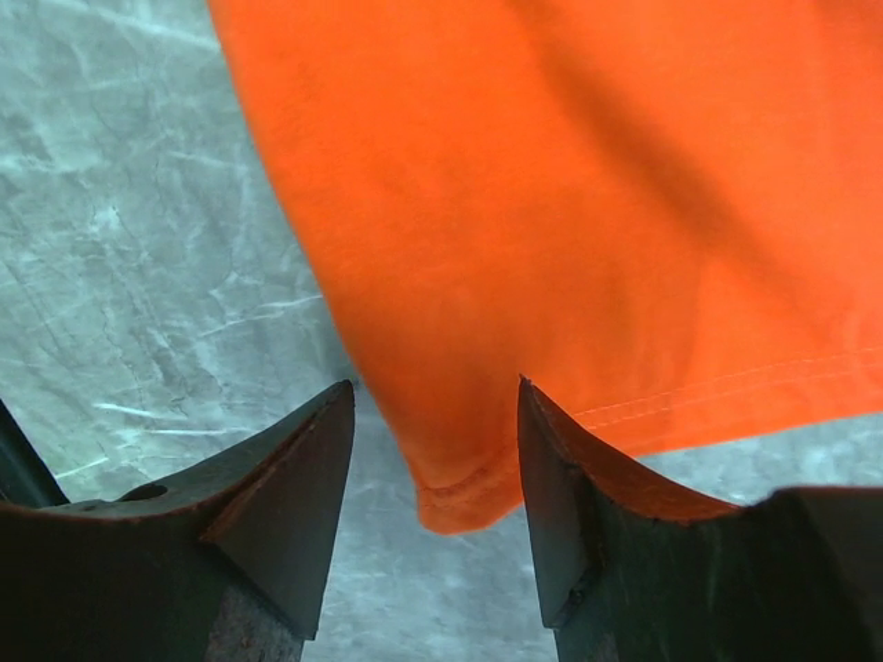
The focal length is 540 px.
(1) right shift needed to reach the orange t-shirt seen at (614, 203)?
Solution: Yes.
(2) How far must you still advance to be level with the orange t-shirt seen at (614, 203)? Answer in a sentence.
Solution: The forward distance from the fingertips along the gripper's pointing direction to the orange t-shirt seen at (614, 203) is 2.8 centimeters.
